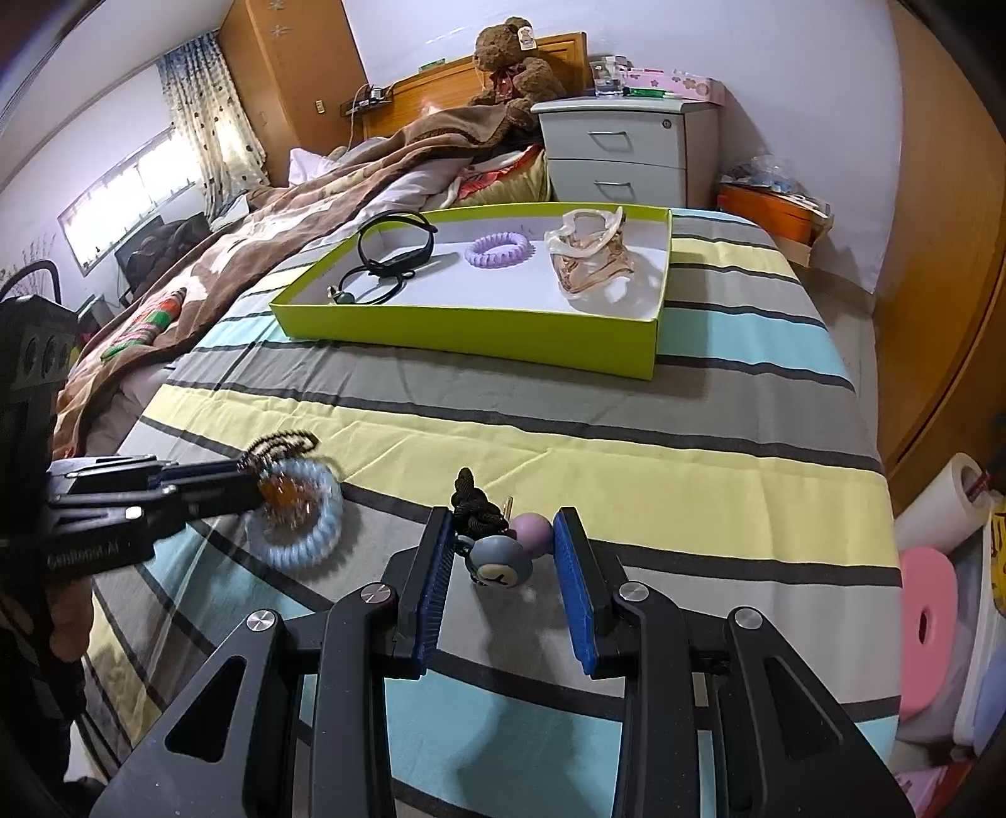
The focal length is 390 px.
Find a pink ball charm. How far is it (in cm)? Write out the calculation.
Position in the image: (532, 529)
Endpoints: (524, 513), (545, 553)
Size in the image = √((545 - 524)² + (553 - 513)²) = 45 px
Physical size ≈ 1.4 cm
Depth = focal length × physical size / size in the image = 390 × 1.4 / 45 = 12.1 cm
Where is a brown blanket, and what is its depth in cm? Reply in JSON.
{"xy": [236, 257], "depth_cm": 70.6}
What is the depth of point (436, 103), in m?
1.331
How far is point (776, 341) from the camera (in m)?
0.168
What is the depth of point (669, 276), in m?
0.224
